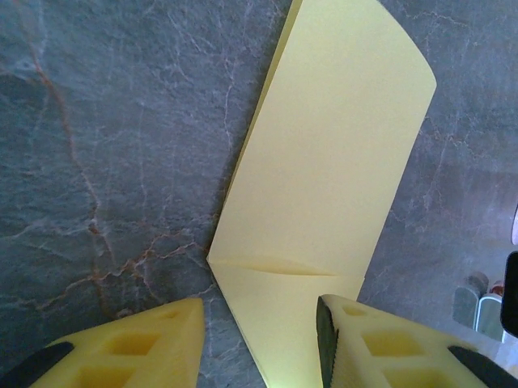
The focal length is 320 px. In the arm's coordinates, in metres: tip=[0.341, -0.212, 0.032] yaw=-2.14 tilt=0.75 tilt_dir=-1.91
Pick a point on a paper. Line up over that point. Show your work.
Paper: pixel (346, 96)
Spot straight below the gripper: (221, 285)
Offset right in the picture ≈ 0.063 m
Offset up in the picture ≈ 0.061 m
Picture right, in the arm's axes = (cos(yaw), sin(yaw)) = (cos(-2.14), sin(-2.14)) = (-0.539, -0.842)
Picture up, in the arm's axes = (-sin(yaw), cos(yaw)) = (0.842, -0.539)
Move = offset right · picture right + offset up · picture up = 0.063 · (-0.539, -0.842) + 0.061 · (0.842, -0.539) = (0.017, -0.086) m
New position = tip + move = (0.341, -0.212) + (0.017, -0.086) = (0.358, -0.298) m
Distance to move = √(0.017² + (-0.086)²) = 0.088 m
Lined up before moving (within 0.02 m)? 0.088 ≥ 0.02, so no
